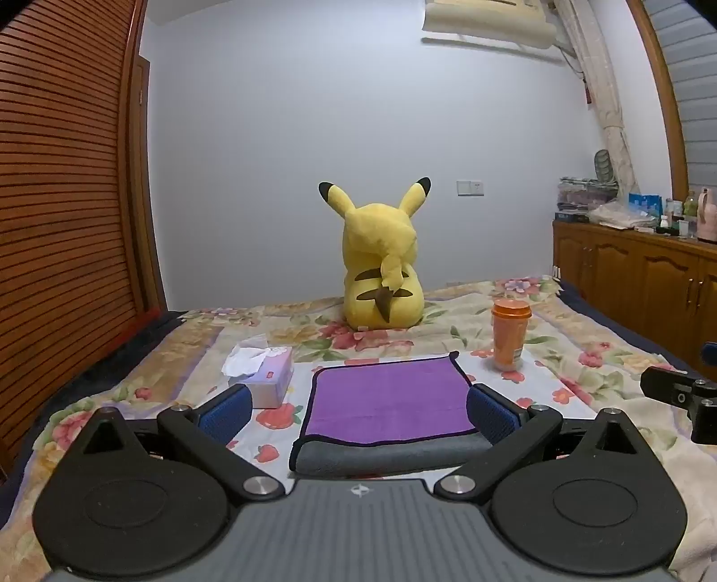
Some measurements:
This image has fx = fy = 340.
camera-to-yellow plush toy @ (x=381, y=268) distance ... 91.7 centimetres
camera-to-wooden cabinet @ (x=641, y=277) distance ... 113.7 centimetres
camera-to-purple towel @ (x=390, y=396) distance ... 57.2 centimetres
